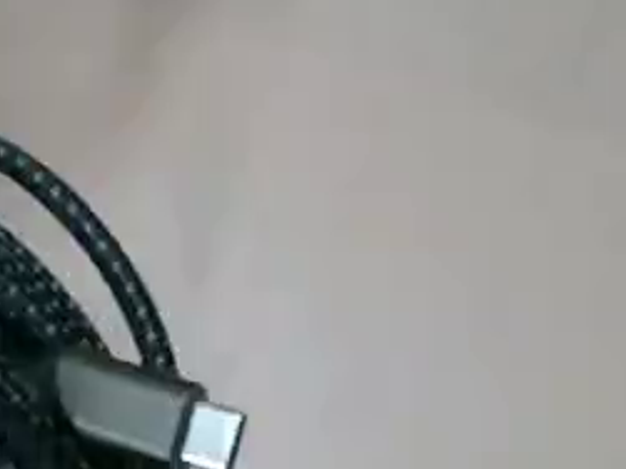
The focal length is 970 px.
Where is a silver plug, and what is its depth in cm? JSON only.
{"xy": [148, 412], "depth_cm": 12.2}
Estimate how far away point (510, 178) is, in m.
0.35
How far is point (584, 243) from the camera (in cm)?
35.7
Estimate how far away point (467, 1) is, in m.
0.34
